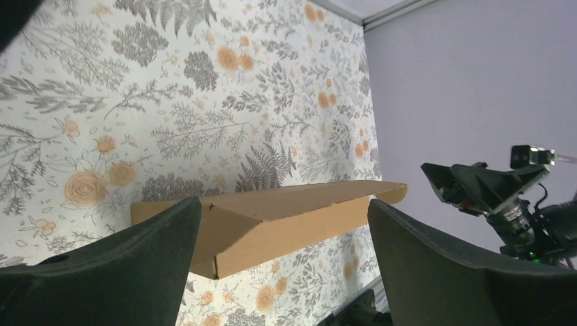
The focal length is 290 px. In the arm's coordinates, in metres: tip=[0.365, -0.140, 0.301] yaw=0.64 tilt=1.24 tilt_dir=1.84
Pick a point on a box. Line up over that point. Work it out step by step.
Box: at (261, 224)
Where the gripper would land: (110, 215)
Offset right in the image ≈ 0.031 m
Offset up in the image ≈ -0.010 m
Image right, in the arm's axes = (cos(yaw), sin(yaw)) = (cos(0.64), sin(0.64)) = (0.802, 0.597)
Image up, in the arm's axes = (-sin(yaw), cos(yaw)) = (-0.597, 0.802)
Move = offset right · image right + offset up · image up = 0.031 · (0.802, 0.597) + (-0.010) · (-0.597, 0.802) = (0.031, 0.010) m
New position = tip + move = (0.365, -0.140) + (0.031, 0.010) = (0.396, -0.130) m
Length of the move = √(0.031² + 0.010²) = 0.033 m
Lined up before moving (within 0.02 m)? 0.033 ≥ 0.02, so no
